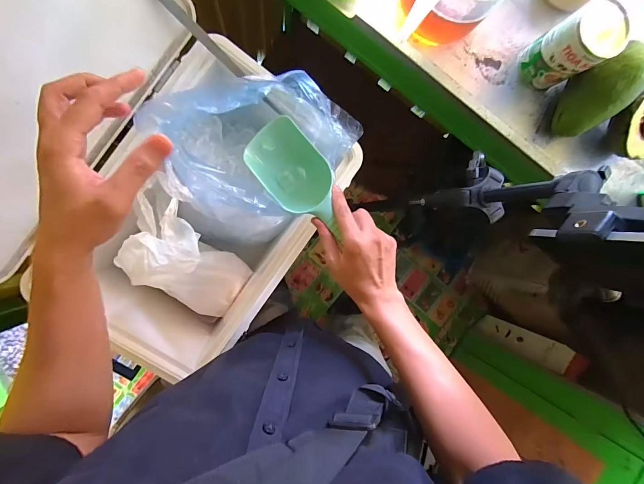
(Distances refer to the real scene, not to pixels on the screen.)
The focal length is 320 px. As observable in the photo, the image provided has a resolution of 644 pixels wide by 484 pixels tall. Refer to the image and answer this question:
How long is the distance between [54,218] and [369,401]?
33.2 centimetres

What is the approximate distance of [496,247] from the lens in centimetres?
121.7

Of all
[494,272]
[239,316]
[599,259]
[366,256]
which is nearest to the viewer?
[366,256]

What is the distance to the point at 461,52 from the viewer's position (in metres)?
0.492

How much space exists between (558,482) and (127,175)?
0.440 metres

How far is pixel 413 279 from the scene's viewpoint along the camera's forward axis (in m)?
1.409

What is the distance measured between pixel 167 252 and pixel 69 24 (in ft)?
0.916

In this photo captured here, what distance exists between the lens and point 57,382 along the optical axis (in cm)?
30.0

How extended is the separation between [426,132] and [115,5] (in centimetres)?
103.7

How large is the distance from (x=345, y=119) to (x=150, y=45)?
0.934 feet

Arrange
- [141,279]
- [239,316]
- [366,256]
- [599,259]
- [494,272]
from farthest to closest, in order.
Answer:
[494,272] → [599,259] → [239,316] → [141,279] → [366,256]

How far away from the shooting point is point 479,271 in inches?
52.88

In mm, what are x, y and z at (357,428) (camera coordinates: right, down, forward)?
(33, 172, 295)

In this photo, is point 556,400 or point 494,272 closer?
point 556,400

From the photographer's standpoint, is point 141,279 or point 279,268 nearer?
point 141,279

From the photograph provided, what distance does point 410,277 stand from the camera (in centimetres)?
141.1

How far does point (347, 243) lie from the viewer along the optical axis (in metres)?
0.402

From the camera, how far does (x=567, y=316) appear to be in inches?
40.67

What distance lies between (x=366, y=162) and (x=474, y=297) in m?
0.734

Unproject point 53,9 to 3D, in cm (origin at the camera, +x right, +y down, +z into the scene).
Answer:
(-28.6, -24.7, 34.9)

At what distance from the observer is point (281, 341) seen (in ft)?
1.473

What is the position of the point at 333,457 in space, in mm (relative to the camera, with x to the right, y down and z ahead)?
(9, 169, 249)

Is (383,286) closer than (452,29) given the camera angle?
Yes
